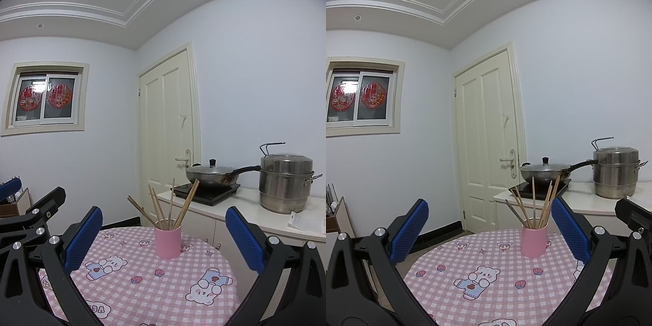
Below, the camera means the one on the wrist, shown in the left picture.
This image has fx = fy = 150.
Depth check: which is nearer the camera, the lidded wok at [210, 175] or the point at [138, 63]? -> The nearer one is the lidded wok at [210, 175].
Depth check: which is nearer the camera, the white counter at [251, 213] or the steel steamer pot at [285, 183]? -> The nearer one is the steel steamer pot.
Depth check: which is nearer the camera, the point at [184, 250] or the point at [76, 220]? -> The nearer one is the point at [184, 250].
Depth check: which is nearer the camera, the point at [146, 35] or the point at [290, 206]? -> The nearer one is the point at [290, 206].
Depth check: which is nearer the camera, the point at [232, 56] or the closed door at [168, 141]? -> The nearer one is the point at [232, 56].
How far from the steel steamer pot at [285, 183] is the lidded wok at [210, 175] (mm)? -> approx 370 millimetres
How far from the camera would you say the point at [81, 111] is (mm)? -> I'd estimate 1526 millimetres.
